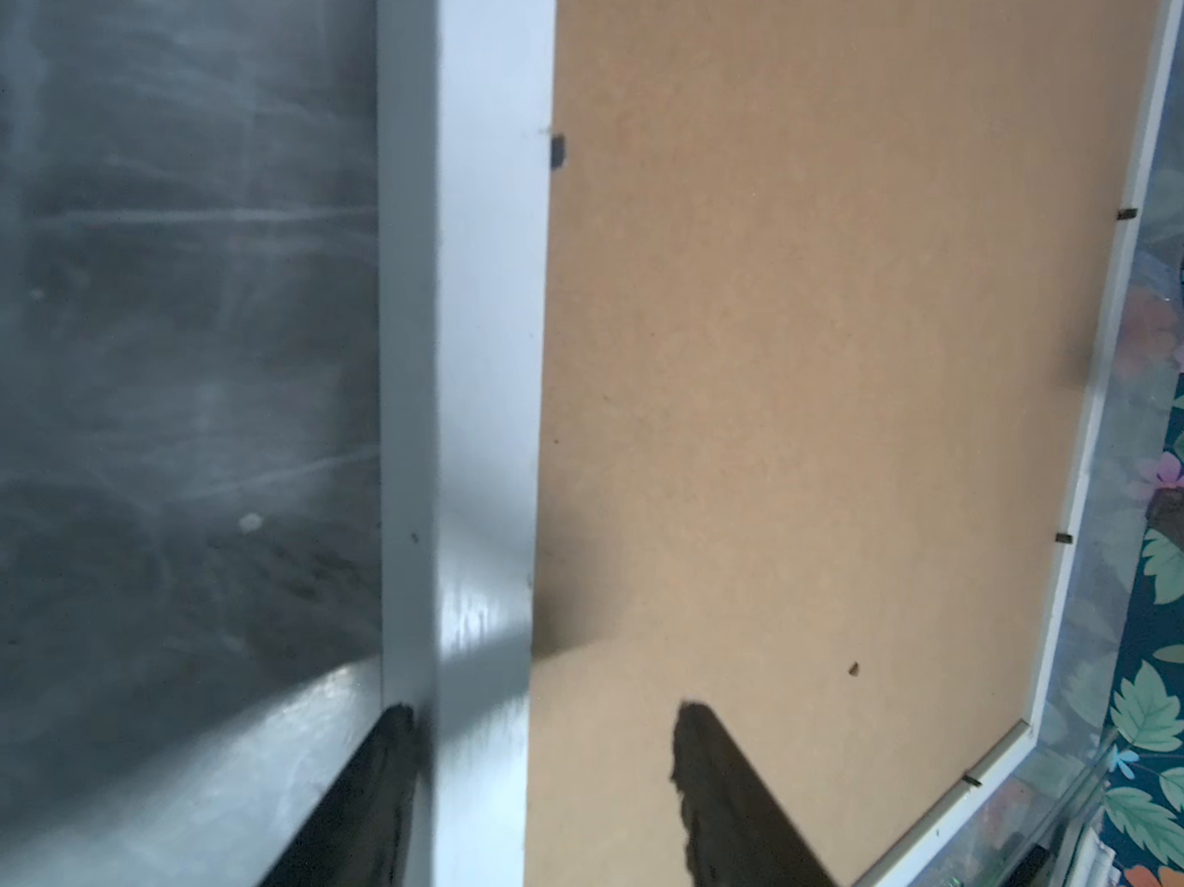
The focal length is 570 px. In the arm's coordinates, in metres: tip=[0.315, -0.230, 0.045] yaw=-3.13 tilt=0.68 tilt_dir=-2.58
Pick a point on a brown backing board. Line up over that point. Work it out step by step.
Brown backing board: pixel (850, 75)
Spot straight below the gripper: (530, 725)
Error right in the image ≈ 0.083 m
Error up in the image ≈ 0.116 m
Image right, in the arm's axes = (cos(yaw), sin(yaw)) = (cos(-3.13), sin(-3.13)) = (-1.000, -0.012)
Image up, in the arm's axes = (-sin(yaw), cos(yaw)) = (0.012, -1.000)
Move = error right * image right + error up * image up = 0.083 * (-1.000, -0.012) + 0.116 * (0.012, -1.000) = (-0.082, -0.117) m
Target = tip + move = (0.315, -0.230) + (-0.082, -0.117) = (0.233, -0.347) m
Distance to move = sqrt((-0.082)^2 + (-0.117)^2) = 0.143 m
Already lined up (within 0.02 m)? 0.143 >= 0.02, so no
